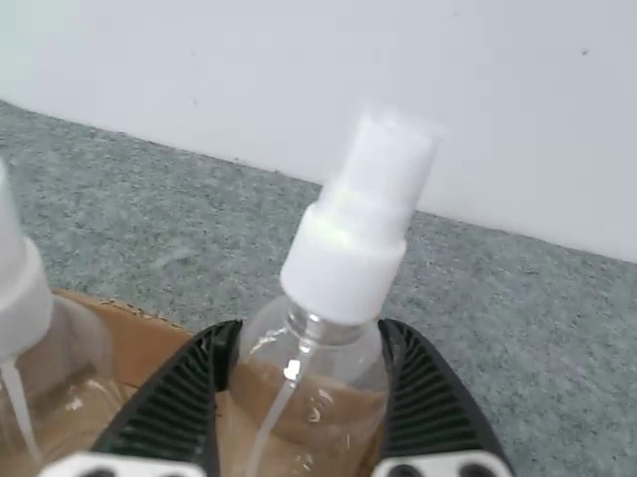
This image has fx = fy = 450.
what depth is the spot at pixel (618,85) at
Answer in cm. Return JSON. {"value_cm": 25.8}
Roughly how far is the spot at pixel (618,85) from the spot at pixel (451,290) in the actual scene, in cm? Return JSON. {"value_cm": 15.2}
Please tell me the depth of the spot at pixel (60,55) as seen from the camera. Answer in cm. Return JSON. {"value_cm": 31.9}
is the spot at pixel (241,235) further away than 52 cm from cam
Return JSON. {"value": false}
